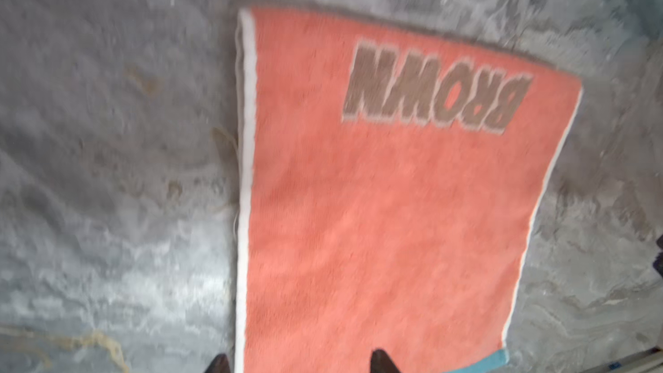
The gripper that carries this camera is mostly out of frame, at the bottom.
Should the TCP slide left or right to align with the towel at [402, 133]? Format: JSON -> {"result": "right"}
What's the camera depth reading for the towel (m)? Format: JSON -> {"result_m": 0.190}
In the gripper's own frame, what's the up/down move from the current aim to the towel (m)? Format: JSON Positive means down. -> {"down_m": -0.036}
